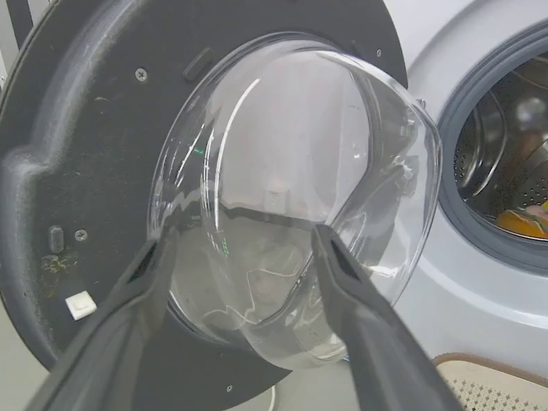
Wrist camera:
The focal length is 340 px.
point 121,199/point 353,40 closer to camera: point 121,199
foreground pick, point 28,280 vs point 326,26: point 28,280
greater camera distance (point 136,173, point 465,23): point 465,23
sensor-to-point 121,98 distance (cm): 20
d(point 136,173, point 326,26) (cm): 21
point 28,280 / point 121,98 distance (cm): 12
